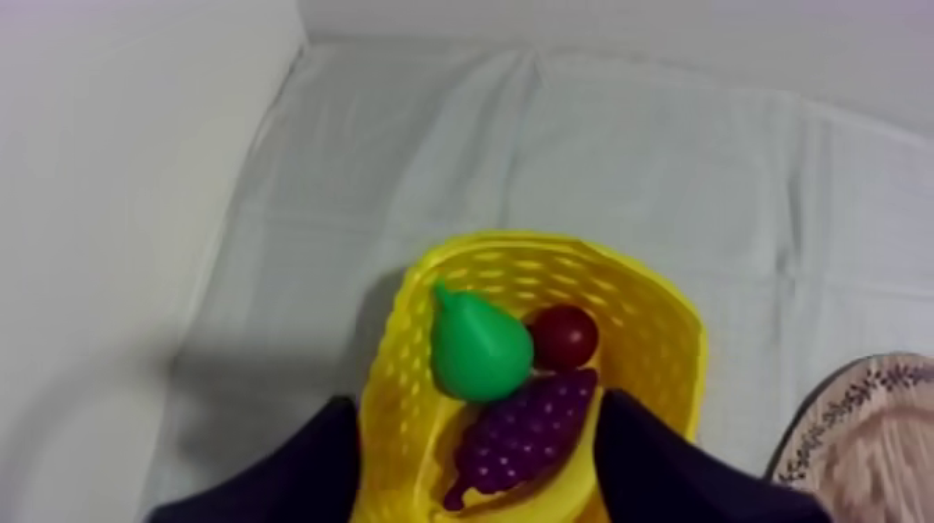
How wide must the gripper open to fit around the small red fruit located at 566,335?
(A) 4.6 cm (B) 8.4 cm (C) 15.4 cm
A
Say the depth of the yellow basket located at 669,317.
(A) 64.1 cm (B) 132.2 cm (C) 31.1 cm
C
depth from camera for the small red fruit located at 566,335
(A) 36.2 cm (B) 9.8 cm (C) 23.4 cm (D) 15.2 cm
A
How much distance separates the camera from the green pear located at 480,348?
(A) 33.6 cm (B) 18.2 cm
A
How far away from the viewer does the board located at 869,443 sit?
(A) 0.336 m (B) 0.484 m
A
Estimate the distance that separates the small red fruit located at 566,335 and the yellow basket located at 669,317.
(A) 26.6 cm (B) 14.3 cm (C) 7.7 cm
C
